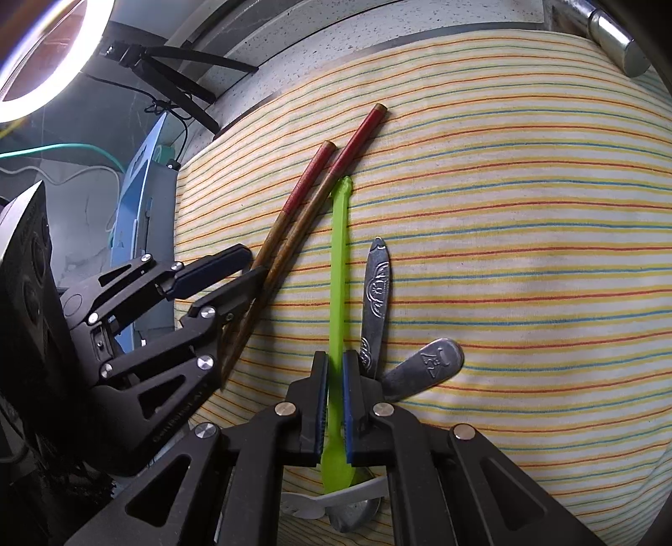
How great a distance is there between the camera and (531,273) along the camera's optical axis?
7.7cm

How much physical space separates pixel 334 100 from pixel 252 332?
0.15m

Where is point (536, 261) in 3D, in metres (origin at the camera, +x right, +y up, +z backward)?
(0.075, 0.011, -0.076)

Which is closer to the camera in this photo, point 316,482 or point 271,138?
point 316,482

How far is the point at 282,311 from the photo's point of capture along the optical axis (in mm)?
144

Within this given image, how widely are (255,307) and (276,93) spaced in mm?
231

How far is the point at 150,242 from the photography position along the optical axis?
205 millimetres

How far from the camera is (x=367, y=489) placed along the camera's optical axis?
10.6 cm

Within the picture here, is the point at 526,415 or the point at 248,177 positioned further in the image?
the point at 248,177

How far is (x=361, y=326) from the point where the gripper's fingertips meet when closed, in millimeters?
25

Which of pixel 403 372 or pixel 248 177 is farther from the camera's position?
pixel 248 177

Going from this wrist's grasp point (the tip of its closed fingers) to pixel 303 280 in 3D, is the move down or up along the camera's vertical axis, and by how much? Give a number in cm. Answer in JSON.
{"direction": "up", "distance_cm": 4.2}

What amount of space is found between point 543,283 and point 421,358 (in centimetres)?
5.9

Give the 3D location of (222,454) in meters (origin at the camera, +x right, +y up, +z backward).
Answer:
(-0.036, -0.051, -0.063)

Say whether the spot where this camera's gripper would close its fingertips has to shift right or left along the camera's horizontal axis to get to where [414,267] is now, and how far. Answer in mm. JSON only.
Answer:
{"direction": "right", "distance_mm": 31}

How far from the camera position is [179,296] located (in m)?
0.13

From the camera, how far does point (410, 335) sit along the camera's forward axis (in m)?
0.10

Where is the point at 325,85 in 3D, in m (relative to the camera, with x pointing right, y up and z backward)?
(-0.008, 0.133, -0.129)

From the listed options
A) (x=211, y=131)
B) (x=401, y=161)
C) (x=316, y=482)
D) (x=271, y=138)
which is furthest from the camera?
(x=211, y=131)

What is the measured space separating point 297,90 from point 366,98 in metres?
0.06

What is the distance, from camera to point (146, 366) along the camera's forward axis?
8.7cm

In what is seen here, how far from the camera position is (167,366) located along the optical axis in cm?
9.5

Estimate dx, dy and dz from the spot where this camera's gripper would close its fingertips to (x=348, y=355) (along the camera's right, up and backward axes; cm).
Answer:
(0.4, 0.7, 1.5)

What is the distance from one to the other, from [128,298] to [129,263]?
0.04 meters

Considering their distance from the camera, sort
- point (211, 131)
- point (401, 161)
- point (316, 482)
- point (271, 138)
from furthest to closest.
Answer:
point (211, 131) > point (271, 138) > point (316, 482) > point (401, 161)

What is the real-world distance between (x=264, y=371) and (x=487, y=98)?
0.20 meters

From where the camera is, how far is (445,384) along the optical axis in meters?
0.10
